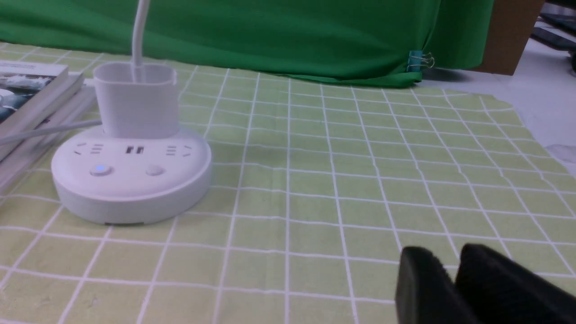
Is the brown box at pixel 508,36 or the binder clip at pixel 416,61 the nearer one? Use a full sentence. The nearer to the camera, of the brown box at pixel 508,36 and the binder clip at pixel 416,61, is the binder clip.
Of the spot at pixel 559,221 and the spot at pixel 10,250, which one is farther from the camera? Use a full sentence. As for the spot at pixel 10,250 and the spot at pixel 559,221, the farther away is the spot at pixel 559,221.
whether the spot at pixel 250,269 is farther from the viewer than the spot at pixel 146,74 no
From where this photo was taken, how far away is the spot at pixel 209,174 (centimeters)? Roughly is fine. Tell me briefly. The depth of the spot at pixel 209,174 is 38 cm.
How far away from the viewer does the spot at pixel 435,188 sit (centimeters)? Roughly is fine. Use a full sentence. Seen from the camera, the spot at pixel 435,188 lies at a depth of 43 cm.
Estimate the distance between the camera and the spot at pixel 207,74. In centimeters, please. Roughly is fine. Use a full sentence. The spot at pixel 207,74 is at a depth of 61 cm.
